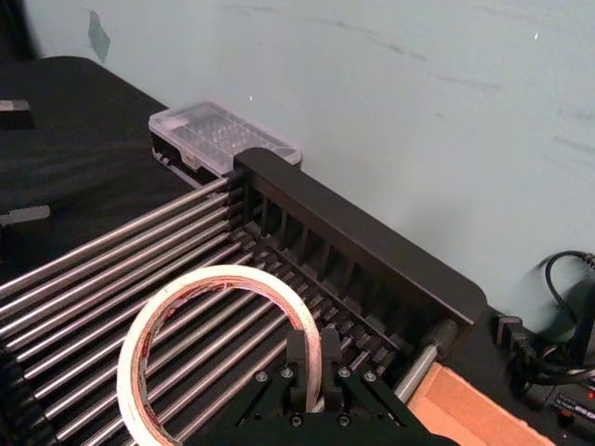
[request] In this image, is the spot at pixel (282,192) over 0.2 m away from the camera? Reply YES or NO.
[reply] YES
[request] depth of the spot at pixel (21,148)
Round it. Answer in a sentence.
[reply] The camera is separated from the spot at pixel (21,148) by 0.43 m.
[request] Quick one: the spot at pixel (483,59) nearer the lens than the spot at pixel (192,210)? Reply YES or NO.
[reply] YES
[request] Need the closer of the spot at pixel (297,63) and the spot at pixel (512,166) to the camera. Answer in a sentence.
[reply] Weighing the spot at pixel (297,63) against the spot at pixel (512,166) for camera distance, the nearer is the spot at pixel (512,166).
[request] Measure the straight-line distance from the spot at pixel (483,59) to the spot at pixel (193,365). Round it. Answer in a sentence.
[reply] The real-world distance between the spot at pixel (483,59) and the spot at pixel (193,365) is approximately 0.28 m.
